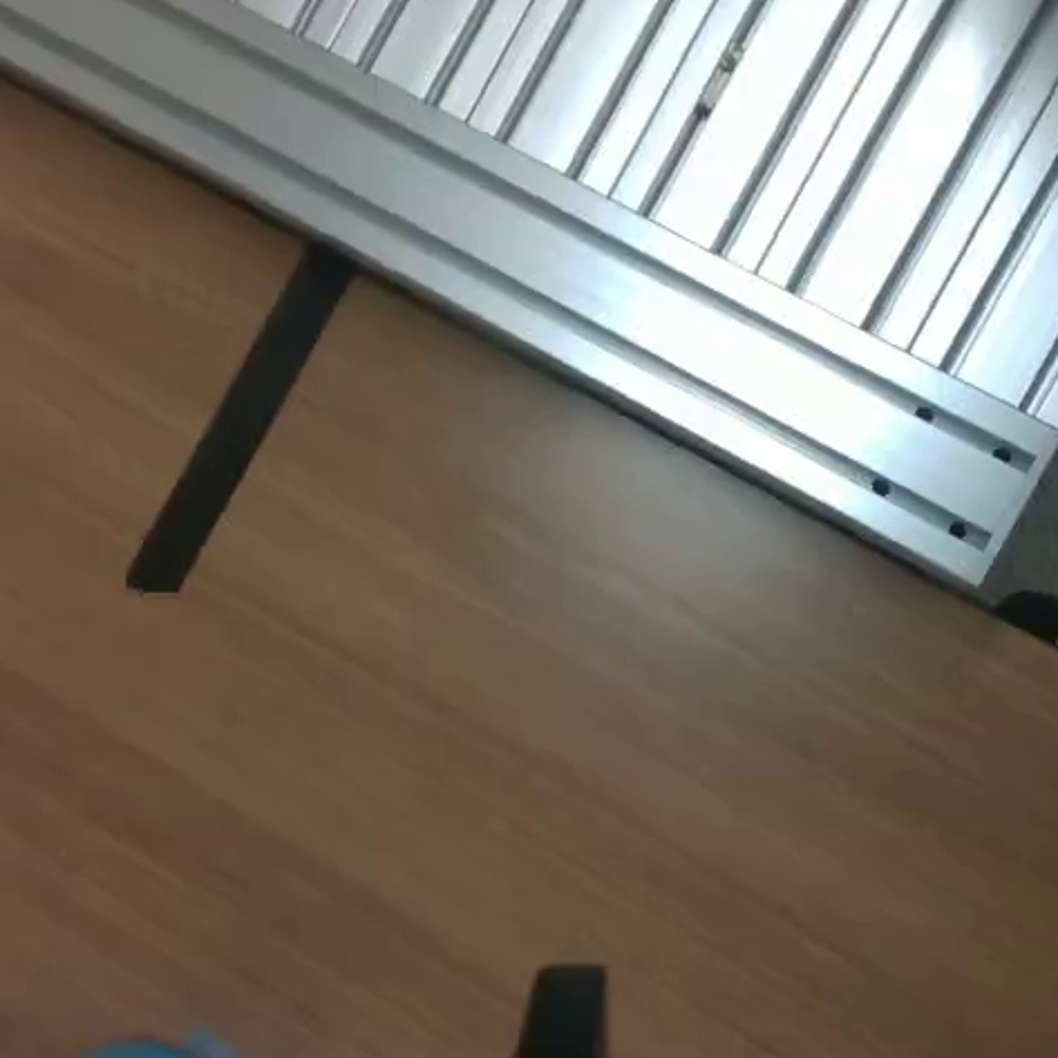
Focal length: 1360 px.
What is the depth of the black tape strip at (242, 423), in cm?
55.4
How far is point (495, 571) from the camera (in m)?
0.540
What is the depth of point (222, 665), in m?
0.552
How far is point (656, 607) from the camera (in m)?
0.530
